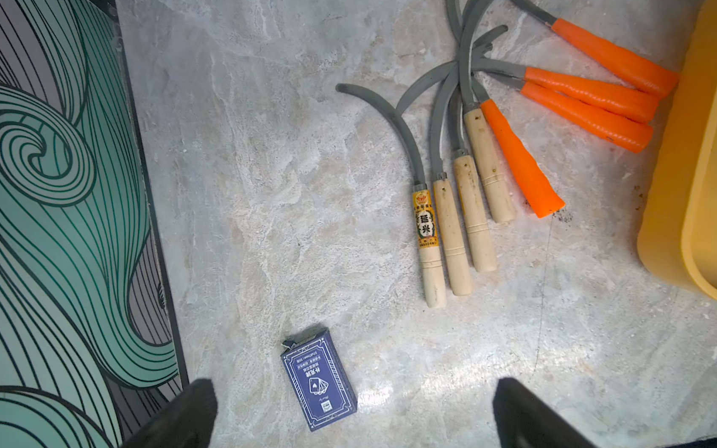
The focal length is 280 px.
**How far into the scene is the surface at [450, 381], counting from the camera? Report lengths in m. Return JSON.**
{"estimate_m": 0.342}

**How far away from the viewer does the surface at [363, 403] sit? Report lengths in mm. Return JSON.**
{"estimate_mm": 347}

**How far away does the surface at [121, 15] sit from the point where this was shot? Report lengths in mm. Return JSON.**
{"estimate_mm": 398}

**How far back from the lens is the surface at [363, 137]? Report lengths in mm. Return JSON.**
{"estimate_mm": 365}

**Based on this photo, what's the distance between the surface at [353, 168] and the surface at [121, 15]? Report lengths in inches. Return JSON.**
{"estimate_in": 15.3}

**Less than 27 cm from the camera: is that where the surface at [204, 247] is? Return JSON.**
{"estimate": false}

